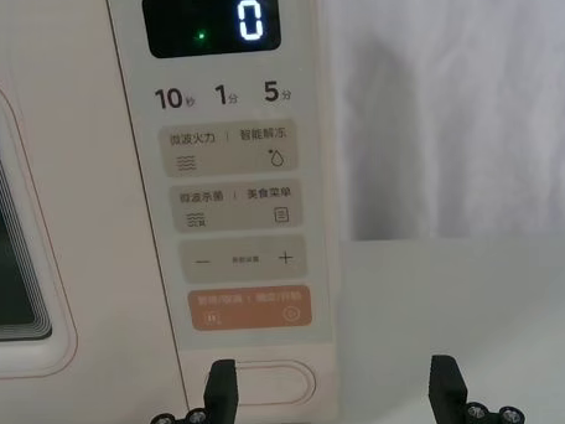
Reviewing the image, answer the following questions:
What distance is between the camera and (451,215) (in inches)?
22.10

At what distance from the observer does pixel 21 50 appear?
0.200m

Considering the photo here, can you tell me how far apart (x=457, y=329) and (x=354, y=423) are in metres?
0.118

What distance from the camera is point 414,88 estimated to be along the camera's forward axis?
1.697 feet

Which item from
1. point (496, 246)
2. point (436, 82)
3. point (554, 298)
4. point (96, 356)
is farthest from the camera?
point (436, 82)

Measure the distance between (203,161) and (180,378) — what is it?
0.389ft

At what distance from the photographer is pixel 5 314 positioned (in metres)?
0.254

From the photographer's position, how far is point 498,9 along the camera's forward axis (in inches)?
18.96

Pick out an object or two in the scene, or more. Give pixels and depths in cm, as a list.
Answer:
- orange key [248,308]: 23.7 cm
- white draped backdrop [511,83]: 50.5 cm
- wide cream button [274,383]: 25.4 cm
- keypad panel [231,221]: 22.1 cm

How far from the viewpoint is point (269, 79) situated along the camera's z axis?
19.7 cm

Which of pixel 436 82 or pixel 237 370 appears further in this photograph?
pixel 436 82

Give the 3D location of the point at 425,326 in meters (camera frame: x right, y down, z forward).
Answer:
(0.106, 0.085, 0.356)

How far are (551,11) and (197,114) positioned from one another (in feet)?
1.457

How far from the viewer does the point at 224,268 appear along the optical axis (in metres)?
0.230

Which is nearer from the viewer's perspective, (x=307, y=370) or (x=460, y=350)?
(x=307, y=370)

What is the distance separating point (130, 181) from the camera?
0.218 meters

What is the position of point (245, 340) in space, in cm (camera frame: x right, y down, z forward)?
(-1.8, 6.4, 24.4)

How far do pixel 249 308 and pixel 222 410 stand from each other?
84 mm
